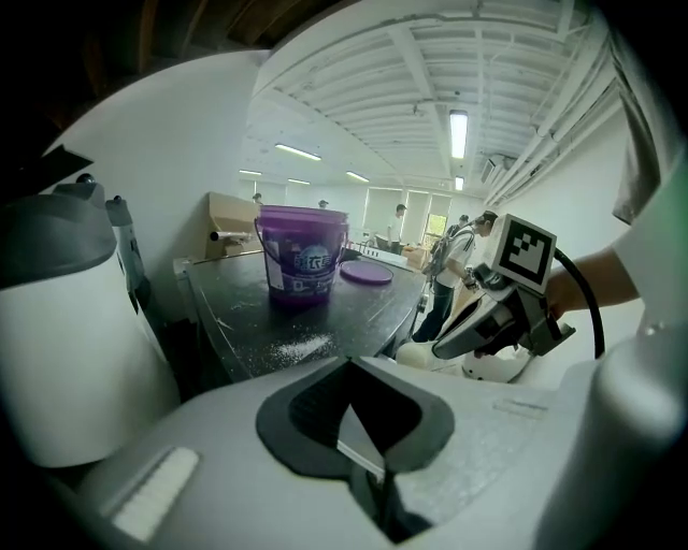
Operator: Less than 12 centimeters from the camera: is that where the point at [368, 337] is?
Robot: no
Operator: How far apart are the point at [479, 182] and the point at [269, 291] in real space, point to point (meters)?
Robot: 4.742
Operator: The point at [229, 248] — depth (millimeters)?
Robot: 631
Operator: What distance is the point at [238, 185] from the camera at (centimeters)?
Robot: 111.1
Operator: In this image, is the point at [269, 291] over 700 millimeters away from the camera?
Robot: no
